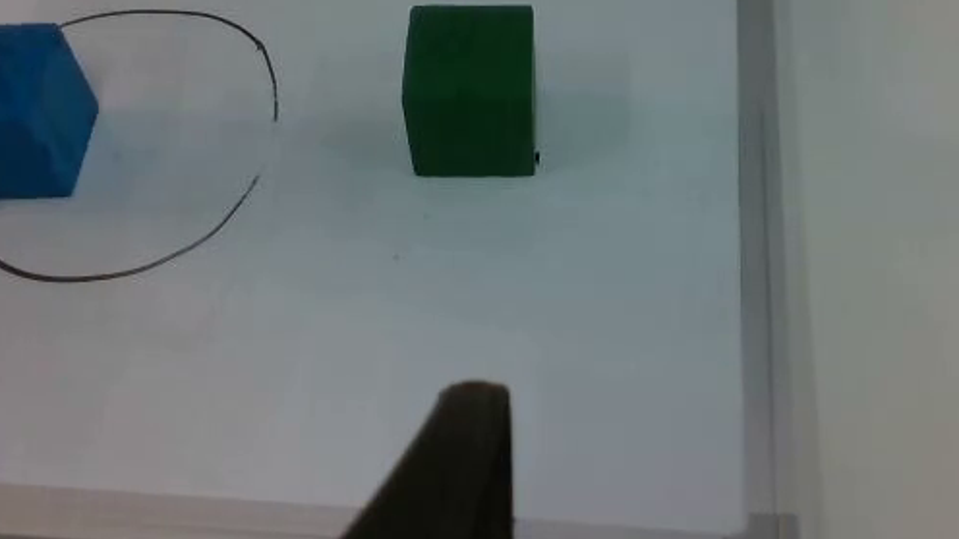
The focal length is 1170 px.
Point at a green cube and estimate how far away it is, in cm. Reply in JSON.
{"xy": [472, 87], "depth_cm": 43.1}
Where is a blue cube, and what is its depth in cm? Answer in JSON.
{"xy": [16, 111], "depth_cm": 43.1}
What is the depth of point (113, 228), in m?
0.460
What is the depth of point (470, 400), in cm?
11.2
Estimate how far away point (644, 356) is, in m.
0.416
